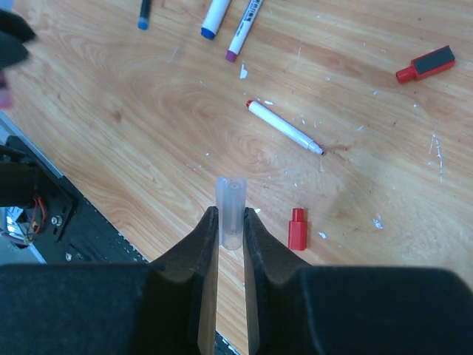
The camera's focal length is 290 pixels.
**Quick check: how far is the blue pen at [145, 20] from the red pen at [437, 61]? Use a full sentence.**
The segment joining the blue pen at [145, 20] and the red pen at [437, 61] has a length of 30 centimeters.

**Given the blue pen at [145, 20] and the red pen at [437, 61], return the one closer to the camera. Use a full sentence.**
Comparing the blue pen at [145, 20] and the red pen at [437, 61], the smaller distance from the camera belongs to the red pen.

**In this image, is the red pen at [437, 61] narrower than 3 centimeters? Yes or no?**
Yes.

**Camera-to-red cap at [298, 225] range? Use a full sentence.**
Relative to the camera, the red cap at [298, 225] sits at a depth of 23 centimeters.

